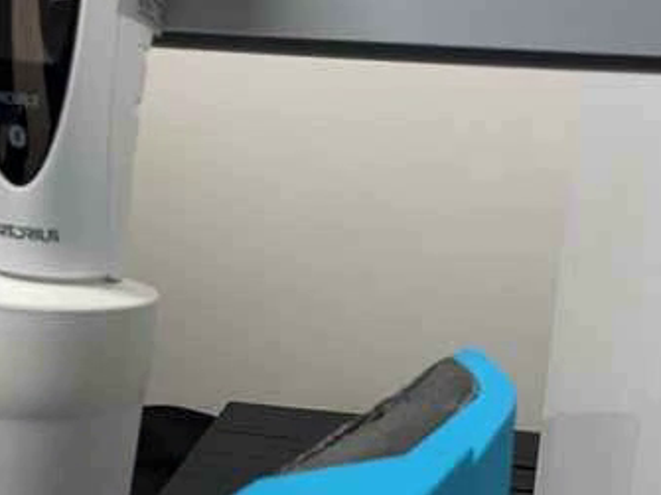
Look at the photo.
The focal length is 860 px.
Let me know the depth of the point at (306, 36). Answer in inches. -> Approximately 6.7 inches.
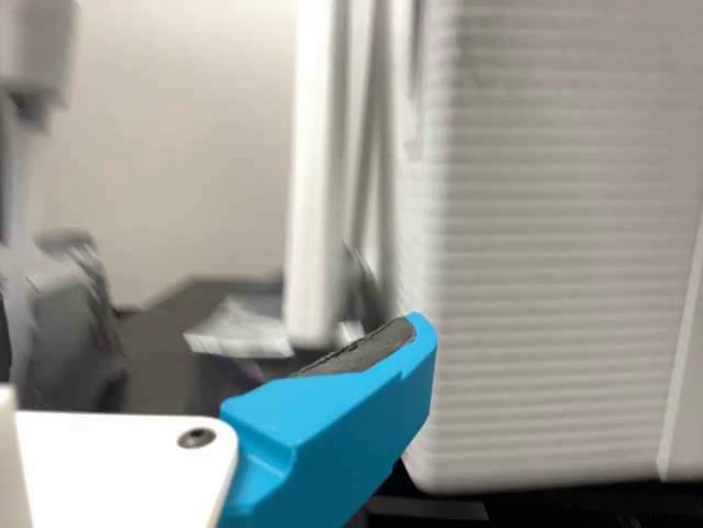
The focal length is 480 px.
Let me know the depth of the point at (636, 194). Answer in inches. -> Approximately 8.0 inches.
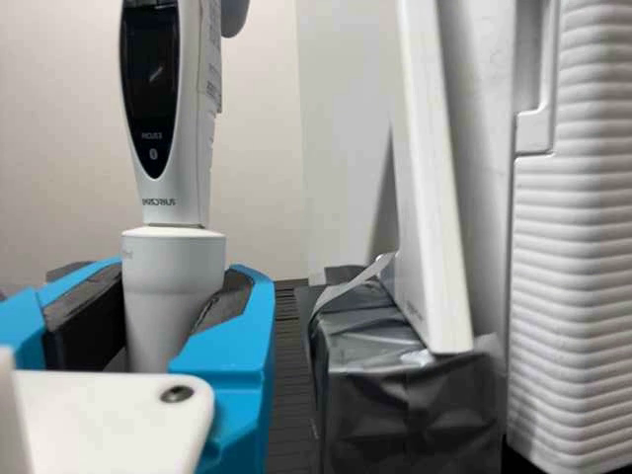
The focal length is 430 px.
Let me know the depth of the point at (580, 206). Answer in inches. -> Approximately 7.6 inches.
